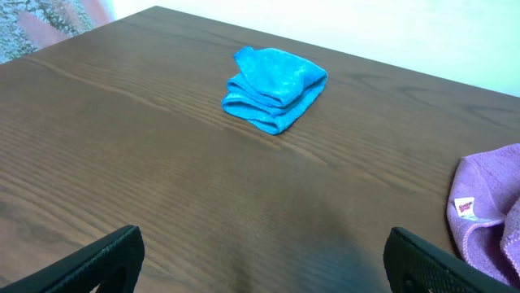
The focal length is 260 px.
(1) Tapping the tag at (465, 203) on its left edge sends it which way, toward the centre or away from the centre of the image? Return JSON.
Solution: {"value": "away from the centre"}
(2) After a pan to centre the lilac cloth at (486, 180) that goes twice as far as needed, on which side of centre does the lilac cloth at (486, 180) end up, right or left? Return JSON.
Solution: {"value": "left"}
